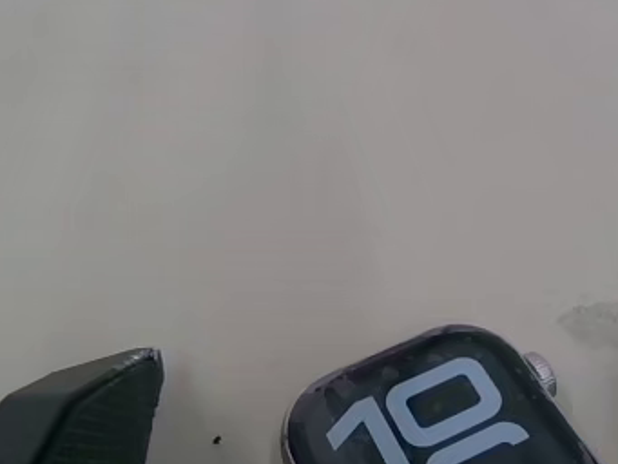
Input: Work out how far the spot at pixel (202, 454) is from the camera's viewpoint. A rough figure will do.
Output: 10 cm
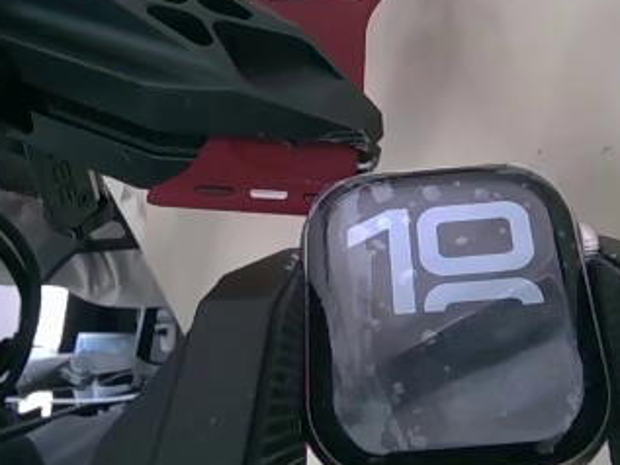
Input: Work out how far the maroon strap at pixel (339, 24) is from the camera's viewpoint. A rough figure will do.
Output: 15 cm
